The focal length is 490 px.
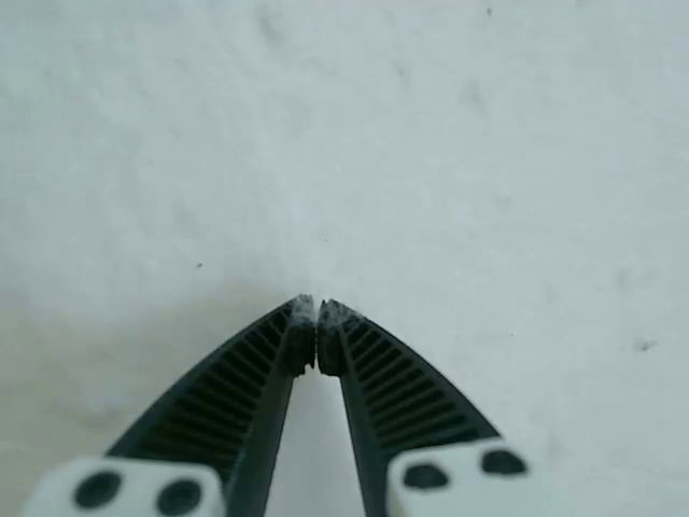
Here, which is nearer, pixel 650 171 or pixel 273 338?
pixel 273 338

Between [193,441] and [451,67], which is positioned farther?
[451,67]

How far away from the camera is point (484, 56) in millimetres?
174

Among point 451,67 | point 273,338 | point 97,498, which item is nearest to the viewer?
point 97,498

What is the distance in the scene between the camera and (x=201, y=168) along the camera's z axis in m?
0.159

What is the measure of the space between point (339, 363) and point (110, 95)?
0.112 metres

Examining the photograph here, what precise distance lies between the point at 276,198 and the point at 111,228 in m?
0.052

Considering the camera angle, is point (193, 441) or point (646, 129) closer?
point (193, 441)

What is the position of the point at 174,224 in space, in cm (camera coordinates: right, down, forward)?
(-5.3, -0.9, 15.7)

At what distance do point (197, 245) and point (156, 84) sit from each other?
5.3 cm

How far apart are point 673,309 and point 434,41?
13.0 centimetres

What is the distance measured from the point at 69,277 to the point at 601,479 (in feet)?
0.626

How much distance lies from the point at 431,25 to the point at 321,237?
0.277 feet

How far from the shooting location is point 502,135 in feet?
0.569

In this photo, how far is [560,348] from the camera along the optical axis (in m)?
0.172

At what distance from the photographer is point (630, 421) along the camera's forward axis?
0.174 metres

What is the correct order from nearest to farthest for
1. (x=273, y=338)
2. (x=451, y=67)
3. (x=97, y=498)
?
(x=97, y=498) → (x=273, y=338) → (x=451, y=67)

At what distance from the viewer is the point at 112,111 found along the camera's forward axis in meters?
0.156

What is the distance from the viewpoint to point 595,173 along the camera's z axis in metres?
0.177

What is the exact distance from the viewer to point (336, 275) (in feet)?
0.535

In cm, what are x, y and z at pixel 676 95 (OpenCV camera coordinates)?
(12.7, -5.9, 18.3)

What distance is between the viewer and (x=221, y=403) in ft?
0.317

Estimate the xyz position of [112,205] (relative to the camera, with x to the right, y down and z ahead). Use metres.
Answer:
(-0.071, -0.015, 0.155)
